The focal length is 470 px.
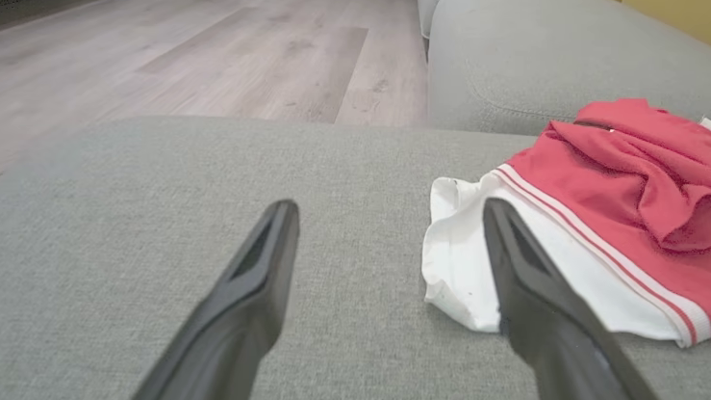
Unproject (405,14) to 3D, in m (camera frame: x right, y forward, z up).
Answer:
(0.285, 2.611, 1.052)

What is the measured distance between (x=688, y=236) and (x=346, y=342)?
196 mm

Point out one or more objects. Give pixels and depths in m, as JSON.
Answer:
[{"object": "grey cushion", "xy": [62, 271], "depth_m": 0.253}]

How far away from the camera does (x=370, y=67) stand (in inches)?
69.86

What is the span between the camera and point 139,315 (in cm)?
22.5

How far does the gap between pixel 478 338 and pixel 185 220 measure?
0.181 metres

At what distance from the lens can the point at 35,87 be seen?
1.459 meters

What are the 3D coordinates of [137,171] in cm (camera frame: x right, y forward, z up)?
(-15.5, 34.5, 2.1)

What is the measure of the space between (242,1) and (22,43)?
120.6 cm

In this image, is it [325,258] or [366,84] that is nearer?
[325,258]

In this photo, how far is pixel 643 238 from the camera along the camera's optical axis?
258mm

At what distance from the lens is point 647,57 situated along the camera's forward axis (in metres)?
0.693

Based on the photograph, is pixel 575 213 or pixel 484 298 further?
pixel 575 213

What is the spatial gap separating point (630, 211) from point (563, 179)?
4.8 centimetres

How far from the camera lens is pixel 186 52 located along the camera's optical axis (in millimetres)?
1821

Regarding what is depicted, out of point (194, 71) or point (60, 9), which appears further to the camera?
point (60, 9)

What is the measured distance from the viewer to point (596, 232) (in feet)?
0.858

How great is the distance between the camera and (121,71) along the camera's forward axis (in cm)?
159.7
